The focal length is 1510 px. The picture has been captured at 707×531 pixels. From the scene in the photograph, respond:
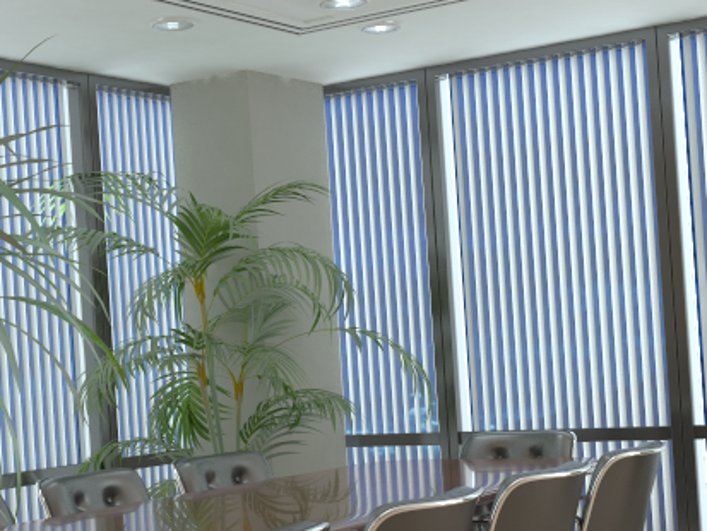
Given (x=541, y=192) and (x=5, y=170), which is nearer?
(x=5, y=170)

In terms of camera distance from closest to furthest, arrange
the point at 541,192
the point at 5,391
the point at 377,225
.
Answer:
1. the point at 5,391
2. the point at 541,192
3. the point at 377,225

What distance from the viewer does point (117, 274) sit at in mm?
9116

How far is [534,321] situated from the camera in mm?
9139

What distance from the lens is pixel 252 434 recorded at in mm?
8203

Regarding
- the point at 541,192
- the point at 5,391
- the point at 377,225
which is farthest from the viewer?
the point at 377,225

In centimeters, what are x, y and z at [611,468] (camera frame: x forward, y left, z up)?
(597, -103, -81)

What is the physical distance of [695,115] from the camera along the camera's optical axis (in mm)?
8595

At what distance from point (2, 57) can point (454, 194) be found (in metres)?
2.87

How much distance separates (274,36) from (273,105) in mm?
1095

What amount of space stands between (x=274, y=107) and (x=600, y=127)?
198 cm

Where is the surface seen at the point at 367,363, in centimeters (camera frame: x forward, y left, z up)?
(980, -9, -64)

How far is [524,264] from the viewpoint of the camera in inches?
359

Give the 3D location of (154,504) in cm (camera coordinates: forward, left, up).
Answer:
(614, 81, -98)

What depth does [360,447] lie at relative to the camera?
9.82 m

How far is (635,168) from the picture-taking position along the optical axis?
8715 millimetres

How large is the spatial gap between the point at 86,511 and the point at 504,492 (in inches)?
71.9

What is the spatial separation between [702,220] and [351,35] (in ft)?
7.34

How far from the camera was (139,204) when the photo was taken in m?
9.34

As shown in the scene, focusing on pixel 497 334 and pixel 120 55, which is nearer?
pixel 120 55

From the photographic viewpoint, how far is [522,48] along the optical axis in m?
9.00

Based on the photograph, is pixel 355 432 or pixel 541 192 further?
pixel 355 432

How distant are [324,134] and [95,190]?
1.63m
